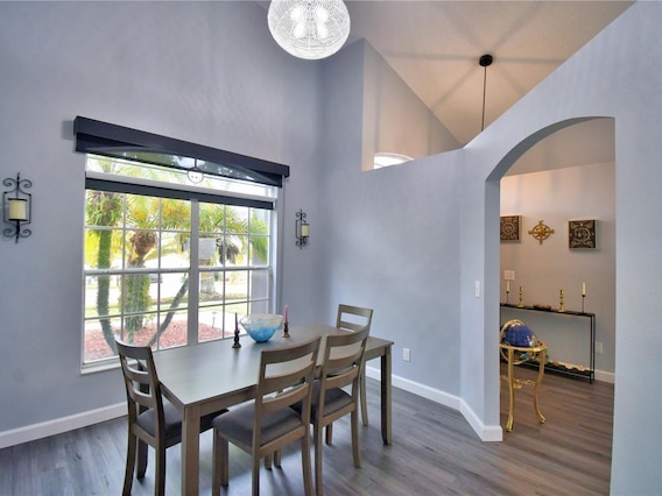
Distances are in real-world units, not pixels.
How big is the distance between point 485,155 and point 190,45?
2.97m

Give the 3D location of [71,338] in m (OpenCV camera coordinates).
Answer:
(-2.06, 0.72, 2.67)

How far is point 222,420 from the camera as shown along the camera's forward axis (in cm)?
185

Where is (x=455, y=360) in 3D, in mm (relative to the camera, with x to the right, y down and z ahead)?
(1167, 1053, 3038)

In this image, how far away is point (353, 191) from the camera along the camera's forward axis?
4.02 m

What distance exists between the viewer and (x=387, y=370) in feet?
8.16

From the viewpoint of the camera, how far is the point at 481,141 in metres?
2.66

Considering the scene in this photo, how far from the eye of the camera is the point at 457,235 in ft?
9.87

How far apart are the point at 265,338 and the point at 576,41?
4.05m

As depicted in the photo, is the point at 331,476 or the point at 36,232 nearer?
the point at 331,476

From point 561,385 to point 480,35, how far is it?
12.7 feet

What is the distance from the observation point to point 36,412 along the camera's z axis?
2510mm

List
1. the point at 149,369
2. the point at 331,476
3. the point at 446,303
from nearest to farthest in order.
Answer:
the point at 149,369 → the point at 331,476 → the point at 446,303

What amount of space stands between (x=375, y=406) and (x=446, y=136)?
14.1 ft

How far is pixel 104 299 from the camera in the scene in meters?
2.91

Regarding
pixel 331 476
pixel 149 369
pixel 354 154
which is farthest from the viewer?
pixel 354 154

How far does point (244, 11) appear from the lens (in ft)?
12.0

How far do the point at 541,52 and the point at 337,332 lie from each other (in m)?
3.62

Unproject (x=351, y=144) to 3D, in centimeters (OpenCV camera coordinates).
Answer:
(26, -128, 407)

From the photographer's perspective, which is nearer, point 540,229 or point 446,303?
point 446,303

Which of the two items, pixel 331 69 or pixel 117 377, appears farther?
pixel 331 69

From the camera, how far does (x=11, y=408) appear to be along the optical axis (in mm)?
2420

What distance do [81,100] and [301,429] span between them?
9.71 feet
